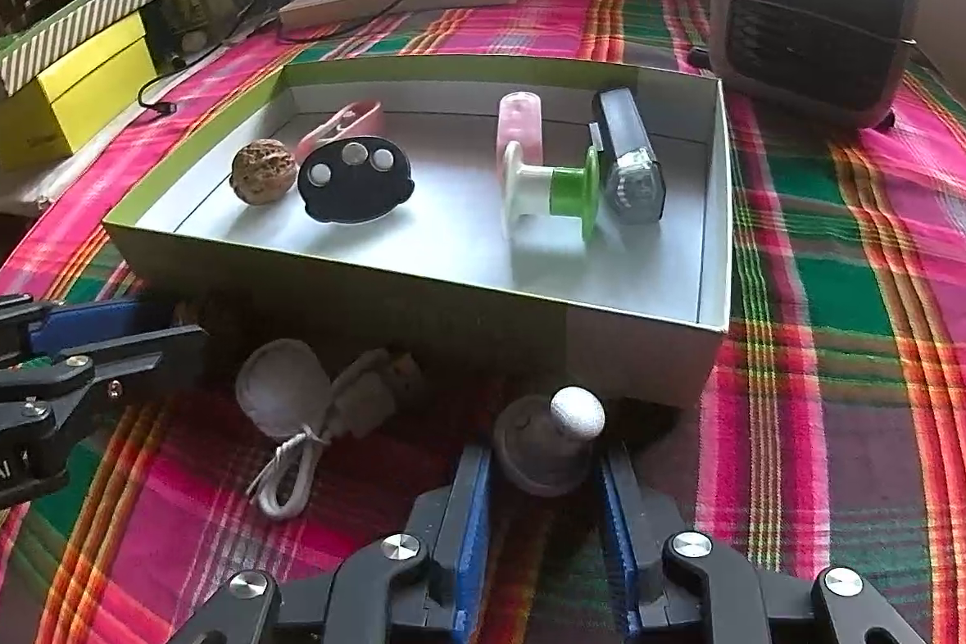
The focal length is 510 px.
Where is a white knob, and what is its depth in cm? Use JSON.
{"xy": [546, 449], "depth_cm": 11.0}
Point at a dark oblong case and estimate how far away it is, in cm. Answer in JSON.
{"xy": [628, 158], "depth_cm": 16.5}
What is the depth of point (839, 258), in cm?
17.2
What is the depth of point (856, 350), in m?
0.146
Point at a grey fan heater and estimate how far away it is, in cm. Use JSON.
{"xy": [816, 7], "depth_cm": 19.3}
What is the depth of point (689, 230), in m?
0.180
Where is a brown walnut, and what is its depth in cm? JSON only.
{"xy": [264, 172], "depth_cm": 18.7}
